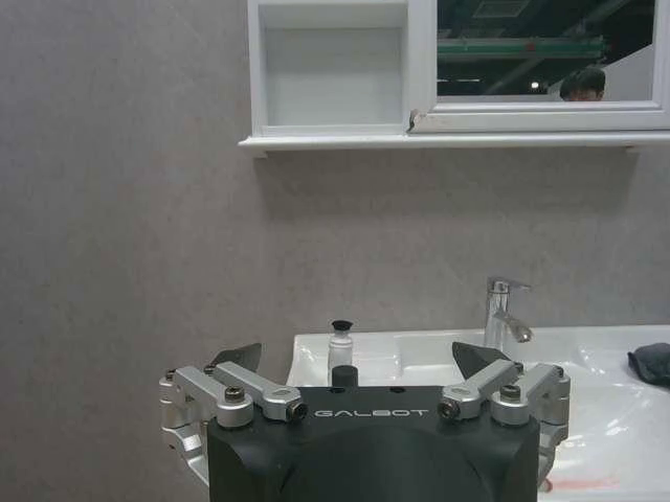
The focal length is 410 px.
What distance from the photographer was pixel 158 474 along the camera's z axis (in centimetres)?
89.2

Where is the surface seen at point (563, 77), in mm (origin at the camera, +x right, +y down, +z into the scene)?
(418, -329, 751)

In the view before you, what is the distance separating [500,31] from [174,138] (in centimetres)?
65.0

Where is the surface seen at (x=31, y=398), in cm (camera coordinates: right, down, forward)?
(-65.3, 30.7, 86.9)

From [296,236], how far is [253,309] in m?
0.175

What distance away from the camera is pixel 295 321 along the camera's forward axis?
858 millimetres

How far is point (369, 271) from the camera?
84.9cm

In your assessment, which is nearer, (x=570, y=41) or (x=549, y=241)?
(x=570, y=41)

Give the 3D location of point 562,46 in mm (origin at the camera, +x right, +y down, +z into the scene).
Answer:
(412, -383, 744)

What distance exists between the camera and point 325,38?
0.802 metres

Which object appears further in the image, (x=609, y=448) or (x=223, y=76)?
(x=223, y=76)

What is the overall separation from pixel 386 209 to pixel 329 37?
0.357m

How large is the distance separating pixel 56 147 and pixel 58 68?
155mm

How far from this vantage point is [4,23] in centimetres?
79.3

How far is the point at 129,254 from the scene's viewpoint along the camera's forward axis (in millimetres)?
839

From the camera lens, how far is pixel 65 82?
805mm

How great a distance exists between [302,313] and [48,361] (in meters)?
0.548

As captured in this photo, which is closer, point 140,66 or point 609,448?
point 609,448

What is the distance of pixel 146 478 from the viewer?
2.929ft

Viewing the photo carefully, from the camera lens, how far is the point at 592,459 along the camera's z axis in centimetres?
69.7

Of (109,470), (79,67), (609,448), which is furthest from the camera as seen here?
(109,470)

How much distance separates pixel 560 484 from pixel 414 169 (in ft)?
2.000

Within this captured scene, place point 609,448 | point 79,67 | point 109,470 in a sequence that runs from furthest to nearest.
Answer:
point 109,470 > point 79,67 > point 609,448
